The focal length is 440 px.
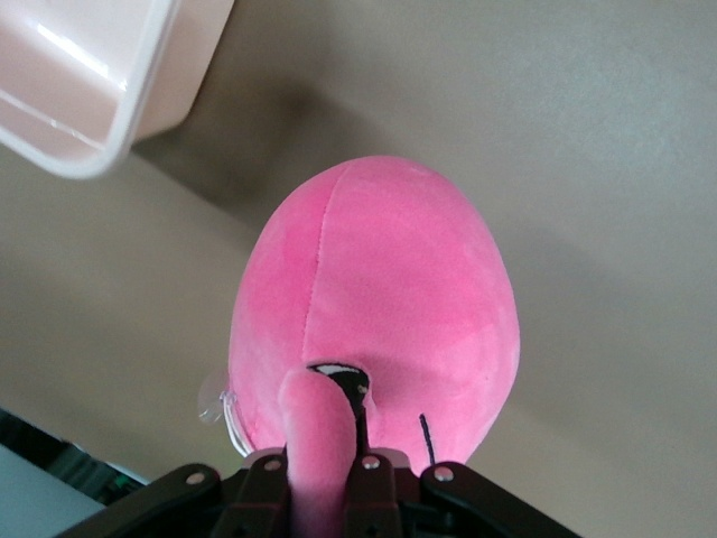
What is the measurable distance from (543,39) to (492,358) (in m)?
0.309

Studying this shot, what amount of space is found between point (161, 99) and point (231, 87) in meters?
0.096

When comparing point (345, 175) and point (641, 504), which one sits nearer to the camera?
point (345, 175)

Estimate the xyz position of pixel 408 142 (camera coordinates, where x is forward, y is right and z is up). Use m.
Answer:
(0.424, 0.046, 0.125)

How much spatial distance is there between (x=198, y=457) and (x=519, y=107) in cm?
66.7

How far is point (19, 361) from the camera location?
0.671 m

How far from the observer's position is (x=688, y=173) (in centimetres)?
38.7

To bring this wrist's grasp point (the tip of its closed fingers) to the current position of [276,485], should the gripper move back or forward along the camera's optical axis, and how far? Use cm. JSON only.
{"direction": "back", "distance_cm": 5.7}

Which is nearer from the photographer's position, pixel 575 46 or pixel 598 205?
pixel 575 46

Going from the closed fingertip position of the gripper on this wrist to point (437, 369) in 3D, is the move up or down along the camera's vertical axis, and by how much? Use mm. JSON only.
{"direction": "up", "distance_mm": 21}

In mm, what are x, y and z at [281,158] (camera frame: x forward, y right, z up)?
(456, -84, 118)

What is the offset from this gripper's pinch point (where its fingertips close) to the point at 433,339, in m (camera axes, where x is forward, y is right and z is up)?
(0.009, 0.039, 0.033)

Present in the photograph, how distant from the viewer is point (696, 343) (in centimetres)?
45.0

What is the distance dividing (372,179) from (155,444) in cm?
66.5

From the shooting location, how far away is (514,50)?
0.374 metres

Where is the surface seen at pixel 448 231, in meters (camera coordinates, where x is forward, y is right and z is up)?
(0.201, 0.040, 0.018)

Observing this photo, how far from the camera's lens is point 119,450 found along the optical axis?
2.350 ft

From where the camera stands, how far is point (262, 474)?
11.3cm

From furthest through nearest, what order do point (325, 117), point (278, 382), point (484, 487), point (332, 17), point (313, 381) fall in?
point (325, 117) → point (332, 17) → point (278, 382) → point (313, 381) → point (484, 487)

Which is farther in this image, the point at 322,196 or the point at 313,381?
the point at 322,196

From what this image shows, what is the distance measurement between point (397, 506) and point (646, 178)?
1.373 ft

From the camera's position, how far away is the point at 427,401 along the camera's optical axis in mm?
167

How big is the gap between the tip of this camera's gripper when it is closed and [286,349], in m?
0.035

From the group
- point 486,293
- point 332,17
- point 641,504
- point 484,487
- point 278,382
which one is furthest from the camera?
point 641,504

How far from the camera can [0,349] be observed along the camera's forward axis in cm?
66.5

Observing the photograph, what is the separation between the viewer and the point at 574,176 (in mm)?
407

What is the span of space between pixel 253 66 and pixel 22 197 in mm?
359
